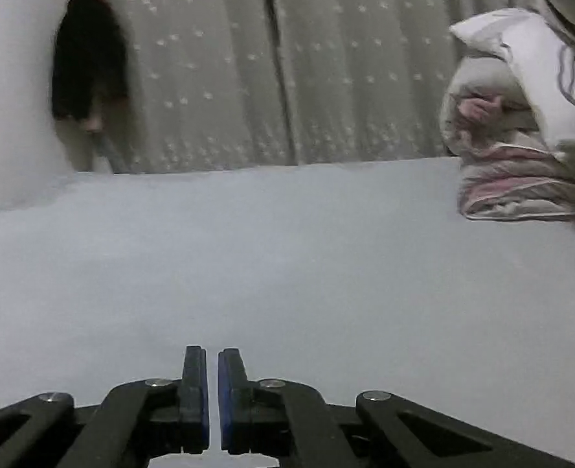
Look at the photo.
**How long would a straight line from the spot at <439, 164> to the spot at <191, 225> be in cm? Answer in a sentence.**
A straight line from the spot at <439, 164> to the spot at <191, 225> would be 38.9 centimeters long.

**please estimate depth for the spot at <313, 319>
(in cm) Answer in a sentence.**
Measured from the camera, the spot at <313, 319> is 41.4 centimeters away.

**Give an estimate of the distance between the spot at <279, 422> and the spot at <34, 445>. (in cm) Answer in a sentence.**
Measured in 3D, the distance from the spot at <279, 422> to the spot at <34, 445> is 4.7 centimeters.

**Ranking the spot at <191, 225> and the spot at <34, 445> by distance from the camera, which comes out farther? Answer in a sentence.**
Between the spot at <191, 225> and the spot at <34, 445>, the more distant from the lens is the spot at <191, 225>.

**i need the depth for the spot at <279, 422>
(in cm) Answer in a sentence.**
From the lens, the spot at <279, 422> is about 9.1 centimeters away.

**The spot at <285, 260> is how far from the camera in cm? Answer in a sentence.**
The distance from the camera to the spot at <285, 260> is 52.0 centimeters.

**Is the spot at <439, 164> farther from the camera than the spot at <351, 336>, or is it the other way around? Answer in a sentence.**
Depth comparison of the spot at <439, 164> and the spot at <351, 336>: the farther is the spot at <439, 164>.

